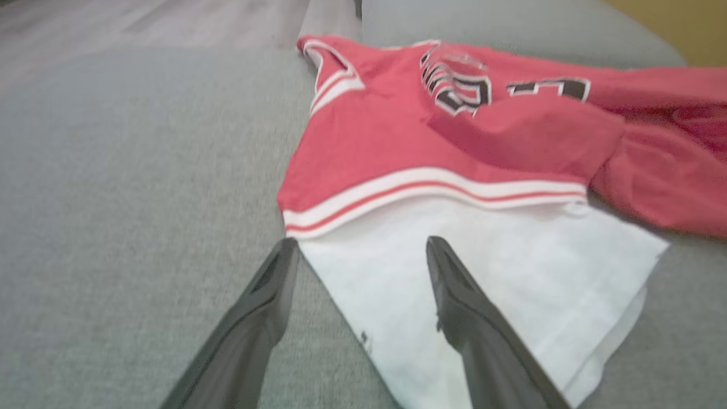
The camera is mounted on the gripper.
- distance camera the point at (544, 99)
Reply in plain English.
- The distance between the lens and the point at (544, 99) is 19.2 centimeters.
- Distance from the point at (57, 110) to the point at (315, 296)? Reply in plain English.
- The distance separating the point at (315, 296) and the point at (57, 110) is roughly 25.6 centimeters.
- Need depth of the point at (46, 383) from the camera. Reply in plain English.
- The estimated depth of the point at (46, 383) from the camera is 10.8 centimeters.
